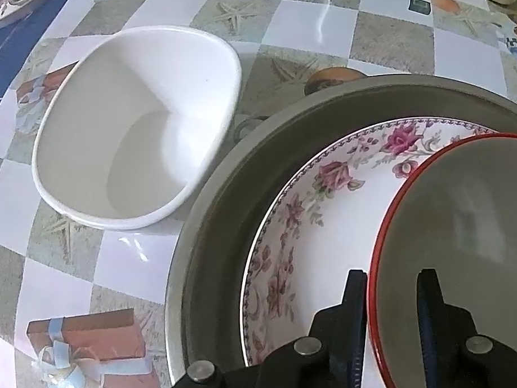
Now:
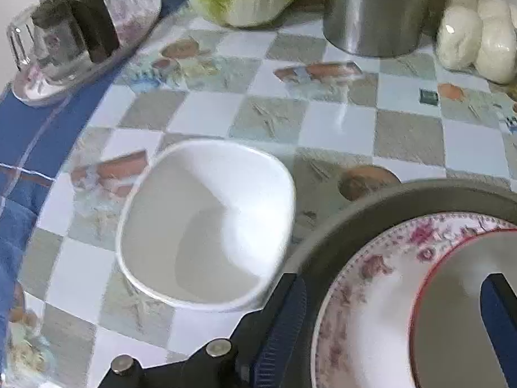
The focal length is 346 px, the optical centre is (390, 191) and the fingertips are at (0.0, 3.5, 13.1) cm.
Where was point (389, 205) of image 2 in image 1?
[361, 100]
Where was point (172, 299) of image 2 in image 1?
[93, 218]
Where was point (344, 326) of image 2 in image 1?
[290, 255]
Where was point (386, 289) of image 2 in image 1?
[349, 208]
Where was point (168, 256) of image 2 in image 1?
[100, 170]
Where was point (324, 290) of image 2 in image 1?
[267, 205]
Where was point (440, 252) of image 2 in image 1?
[423, 168]
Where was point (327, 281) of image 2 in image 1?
[273, 193]
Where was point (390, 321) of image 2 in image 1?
[352, 249]
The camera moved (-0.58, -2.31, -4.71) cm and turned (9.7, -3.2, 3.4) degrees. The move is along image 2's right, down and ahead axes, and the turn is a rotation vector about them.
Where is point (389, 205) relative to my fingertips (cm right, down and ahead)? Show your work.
Match in image 1: (361, 100)
Lens distortion: small
Without the rotation = (361, 100) rotated by (-9.7, 3.2, -3.4) degrees = (378, 162)
Shift in y = 162 − 205 = -43 px
Pixels from centre = 162 − 191 = -29 px
Depth = (focal length × move down − pixels from centre × move ahead) ÷ shift = (346 × (-2.31) − (-29) × (-4.71)) ÷ (-43) = (-799.26 − 136.59) ÷ (-43) = -935.85 ÷ (-43) = 21.8 cm
Right of the camera = (x − centre x) × depth ÷ focal length = (389 − 390) × 21.8 ÷ 346 = -0.1 cm
Down from the camera = (y − centre y) × depth ÷ focal length = (205 − 191) × 21.8 ÷ 346 = 0.9 cm
Offset = (right, down, depth) − fingertips = (-0.1, 0.9, 21.8) − (0.0, 3.5, 13.1) = (-0.1, -2.6, 8.7) cm
Would the fingertips close on that exact spot? no
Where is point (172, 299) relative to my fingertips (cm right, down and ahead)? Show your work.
Match in image 1: (93, 218)
Lens distortion: too large to triangulate
Depth by eye ≈ 14.8 cm
Right of the camera ≈ -11.4 cm
Down from the camera ≈ 5.6 cm
Offset = (right, down, depth) − fingertips = (-11.4, 5.6, 14.8) − (0.0, 3.5, 13.1) = (-11.4, 2.1, 1.7) cm
Would the fingertips close on that exact spot? no
